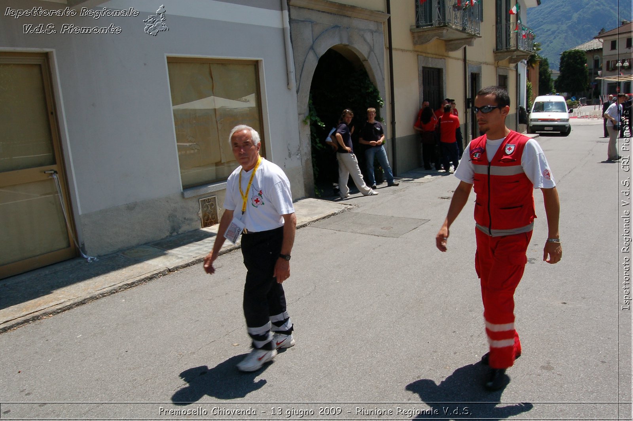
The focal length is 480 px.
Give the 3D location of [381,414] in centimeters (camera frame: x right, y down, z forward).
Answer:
(39, 123, 288)

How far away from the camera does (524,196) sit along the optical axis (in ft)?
10.1

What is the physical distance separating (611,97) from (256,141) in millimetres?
19915

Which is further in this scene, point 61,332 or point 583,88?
point 583,88

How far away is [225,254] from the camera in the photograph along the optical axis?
6.43 meters

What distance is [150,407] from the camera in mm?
3086

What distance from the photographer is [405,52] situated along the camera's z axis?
513 inches

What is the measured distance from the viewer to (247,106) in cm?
842

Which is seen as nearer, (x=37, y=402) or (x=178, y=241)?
(x=37, y=402)

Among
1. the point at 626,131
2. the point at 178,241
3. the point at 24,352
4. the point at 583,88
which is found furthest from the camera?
the point at 583,88

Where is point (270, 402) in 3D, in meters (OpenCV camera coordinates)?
(-0.29, 1.22, 3.06)

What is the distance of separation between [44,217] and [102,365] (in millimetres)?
2931

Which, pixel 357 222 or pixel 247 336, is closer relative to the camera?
pixel 247 336

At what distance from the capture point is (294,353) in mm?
3654

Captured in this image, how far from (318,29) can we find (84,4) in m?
5.09

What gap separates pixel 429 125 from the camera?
13188 mm

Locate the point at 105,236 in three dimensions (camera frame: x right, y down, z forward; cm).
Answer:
(-273, 34, 621)

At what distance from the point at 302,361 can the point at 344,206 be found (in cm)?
561

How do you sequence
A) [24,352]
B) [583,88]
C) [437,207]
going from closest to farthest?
[24,352]
[437,207]
[583,88]

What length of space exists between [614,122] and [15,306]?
45.9 ft

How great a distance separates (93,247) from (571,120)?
39.1m

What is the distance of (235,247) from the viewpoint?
668 cm

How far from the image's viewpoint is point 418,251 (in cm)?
614
